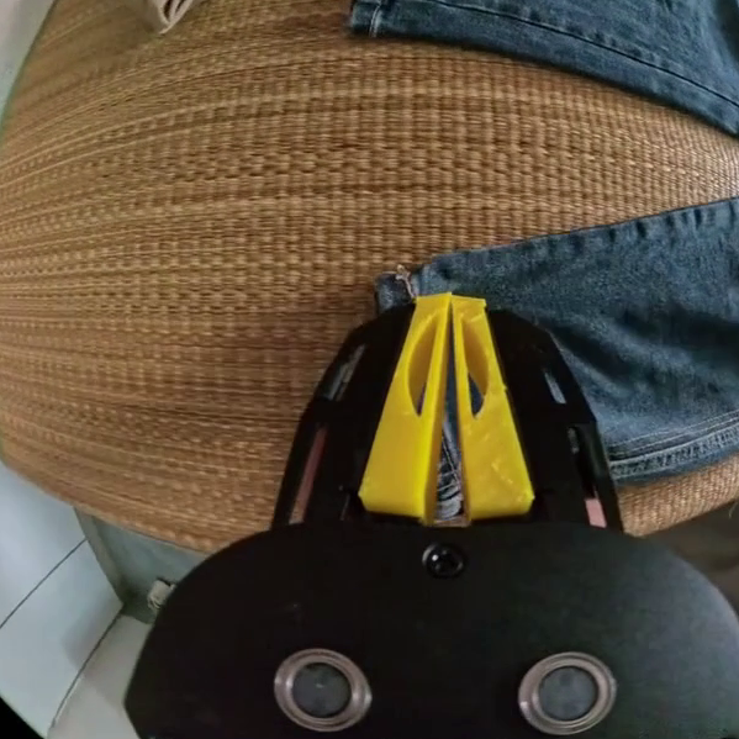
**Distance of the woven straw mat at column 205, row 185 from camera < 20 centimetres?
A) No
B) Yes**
A) No

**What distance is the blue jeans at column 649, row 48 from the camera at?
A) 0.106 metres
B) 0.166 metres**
B) 0.166 metres

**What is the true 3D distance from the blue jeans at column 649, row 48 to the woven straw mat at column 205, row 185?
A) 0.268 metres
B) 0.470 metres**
B) 0.470 metres

